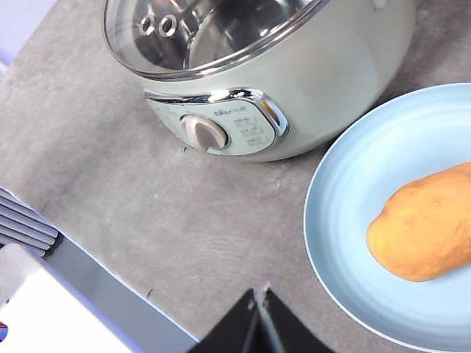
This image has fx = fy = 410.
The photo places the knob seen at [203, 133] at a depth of 32.4cm.
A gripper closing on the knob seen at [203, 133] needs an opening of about 3.9cm.
